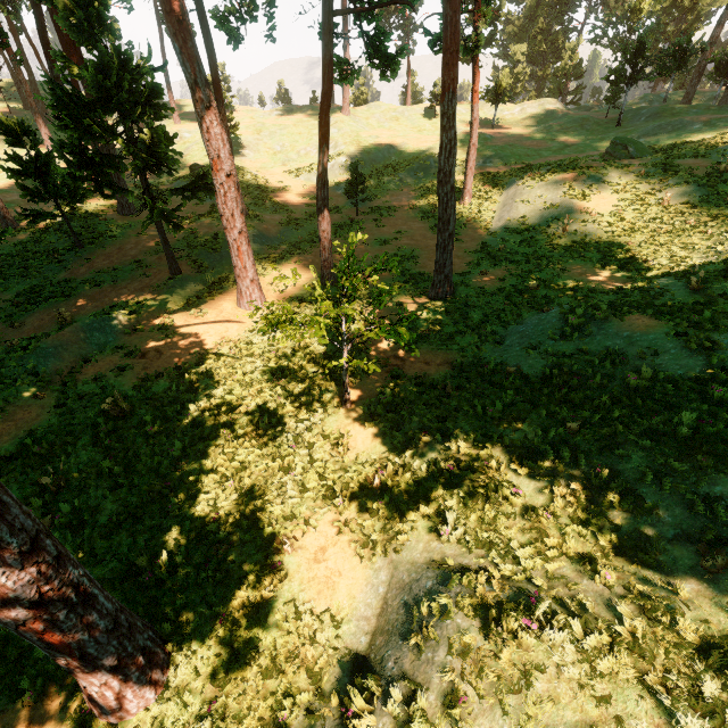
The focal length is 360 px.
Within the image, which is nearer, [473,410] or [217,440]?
[473,410]

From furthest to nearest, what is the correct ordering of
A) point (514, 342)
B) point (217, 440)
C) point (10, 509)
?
point (514, 342), point (217, 440), point (10, 509)

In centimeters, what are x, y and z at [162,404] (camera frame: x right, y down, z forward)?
(-679, 136, 1223)

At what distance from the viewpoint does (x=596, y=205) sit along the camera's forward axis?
2006cm

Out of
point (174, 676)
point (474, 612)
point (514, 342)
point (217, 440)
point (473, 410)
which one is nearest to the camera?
point (474, 612)

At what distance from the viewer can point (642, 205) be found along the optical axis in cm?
1944

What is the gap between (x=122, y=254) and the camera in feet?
67.5

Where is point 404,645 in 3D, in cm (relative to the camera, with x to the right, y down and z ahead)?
(66, 460, 595)

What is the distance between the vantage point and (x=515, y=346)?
12.4 metres

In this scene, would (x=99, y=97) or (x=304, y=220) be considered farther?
(x=304, y=220)

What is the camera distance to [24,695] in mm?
6438

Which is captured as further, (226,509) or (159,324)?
(159,324)

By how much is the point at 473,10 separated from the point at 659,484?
26138 mm

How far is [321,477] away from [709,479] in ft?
26.1

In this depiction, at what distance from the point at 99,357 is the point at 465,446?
14.0 m

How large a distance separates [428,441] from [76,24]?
18.1m

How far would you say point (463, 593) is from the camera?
19.6 ft

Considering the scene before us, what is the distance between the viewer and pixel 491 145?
115 ft

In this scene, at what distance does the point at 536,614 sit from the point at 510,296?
507 inches

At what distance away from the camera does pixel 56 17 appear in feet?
39.3

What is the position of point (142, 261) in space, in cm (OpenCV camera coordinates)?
(-1215, -565, 1998)

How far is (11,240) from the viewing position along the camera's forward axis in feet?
71.8

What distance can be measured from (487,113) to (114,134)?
49597 mm
